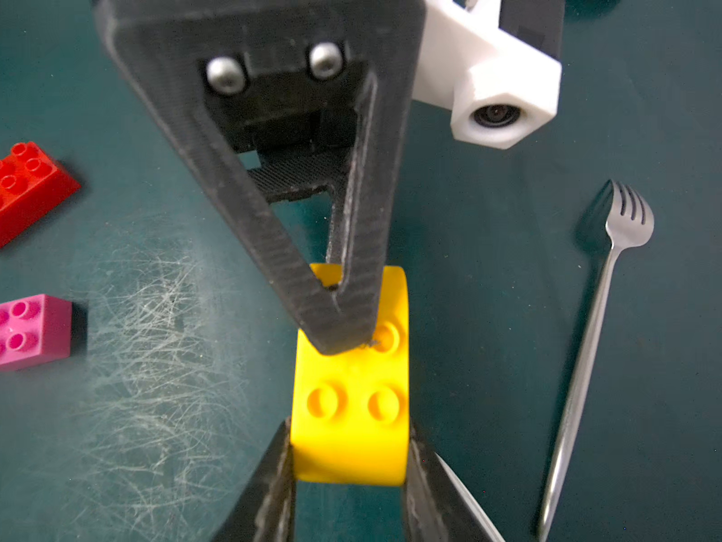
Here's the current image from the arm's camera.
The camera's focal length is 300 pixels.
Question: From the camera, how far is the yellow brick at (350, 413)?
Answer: 8.5 cm.

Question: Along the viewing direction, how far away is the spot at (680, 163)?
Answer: Approximately 25.3 cm.

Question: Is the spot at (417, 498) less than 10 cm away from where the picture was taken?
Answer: yes

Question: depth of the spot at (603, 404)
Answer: It's about 19.0 cm away.

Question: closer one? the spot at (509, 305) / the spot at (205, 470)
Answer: Closer: the spot at (205, 470)

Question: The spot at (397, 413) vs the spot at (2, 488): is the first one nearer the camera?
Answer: yes

